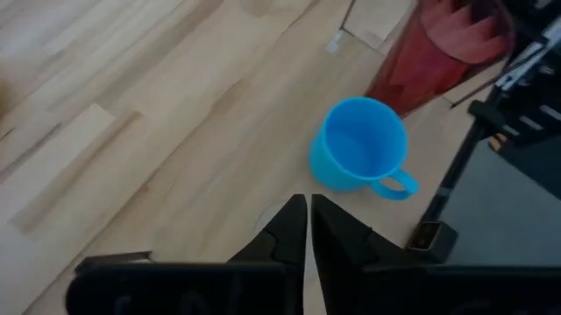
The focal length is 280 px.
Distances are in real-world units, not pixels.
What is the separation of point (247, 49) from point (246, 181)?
229 millimetres

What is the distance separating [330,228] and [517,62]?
60.3 cm

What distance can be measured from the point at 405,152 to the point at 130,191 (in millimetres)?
339

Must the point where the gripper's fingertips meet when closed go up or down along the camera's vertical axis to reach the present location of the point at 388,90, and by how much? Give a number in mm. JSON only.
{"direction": "up", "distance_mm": 103}

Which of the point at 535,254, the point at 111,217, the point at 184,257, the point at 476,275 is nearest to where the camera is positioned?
the point at 476,275

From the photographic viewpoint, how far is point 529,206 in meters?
1.316

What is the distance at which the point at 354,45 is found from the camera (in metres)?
0.423

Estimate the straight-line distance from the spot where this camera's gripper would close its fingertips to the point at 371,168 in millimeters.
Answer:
243

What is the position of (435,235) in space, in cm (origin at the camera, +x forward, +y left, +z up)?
(35.3, -19.1, -9.5)

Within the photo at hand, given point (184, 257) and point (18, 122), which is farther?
point (18, 122)

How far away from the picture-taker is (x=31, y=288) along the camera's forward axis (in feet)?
1.081

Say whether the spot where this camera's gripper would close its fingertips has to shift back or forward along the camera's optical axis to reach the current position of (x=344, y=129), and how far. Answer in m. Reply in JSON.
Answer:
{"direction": "forward", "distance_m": 0.233}

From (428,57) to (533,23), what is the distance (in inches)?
17.13

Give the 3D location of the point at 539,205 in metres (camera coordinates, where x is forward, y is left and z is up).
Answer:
(1.323, -1.211, -0.213)

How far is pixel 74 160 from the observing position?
0.375 meters

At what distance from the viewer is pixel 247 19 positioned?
0.469 m

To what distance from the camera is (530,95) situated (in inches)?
21.36

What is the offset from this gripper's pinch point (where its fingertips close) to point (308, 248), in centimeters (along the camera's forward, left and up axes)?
(23.3, -2.1, -8.8)

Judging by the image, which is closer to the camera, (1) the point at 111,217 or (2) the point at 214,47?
(1) the point at 111,217

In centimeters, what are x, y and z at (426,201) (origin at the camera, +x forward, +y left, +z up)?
(41.8, -21.3, -6.2)

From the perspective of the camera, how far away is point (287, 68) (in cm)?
45.1

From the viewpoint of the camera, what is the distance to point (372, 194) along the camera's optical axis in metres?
0.365

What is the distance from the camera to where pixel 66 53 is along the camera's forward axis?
1.362 feet

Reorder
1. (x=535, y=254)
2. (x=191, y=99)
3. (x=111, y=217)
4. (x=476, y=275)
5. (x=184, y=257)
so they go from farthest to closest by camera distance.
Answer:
1. (x=535, y=254)
2. (x=191, y=99)
3. (x=111, y=217)
4. (x=184, y=257)
5. (x=476, y=275)

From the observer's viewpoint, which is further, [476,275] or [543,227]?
[543,227]

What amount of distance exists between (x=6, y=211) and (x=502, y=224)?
5.391 feet

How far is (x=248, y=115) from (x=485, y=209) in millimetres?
1334
